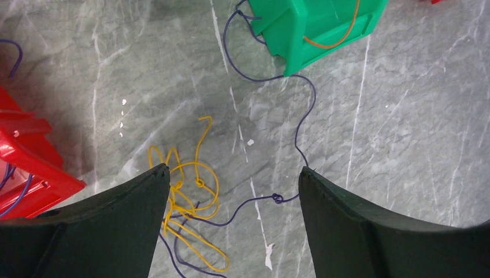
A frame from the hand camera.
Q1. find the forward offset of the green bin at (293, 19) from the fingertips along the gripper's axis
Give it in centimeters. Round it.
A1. About 12 cm along the axis.

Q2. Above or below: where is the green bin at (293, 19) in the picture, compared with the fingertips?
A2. In the picture, the green bin at (293, 19) is above the fingertips.

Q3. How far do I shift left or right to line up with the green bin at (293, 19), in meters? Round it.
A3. 0.04 m to the right, roughly.

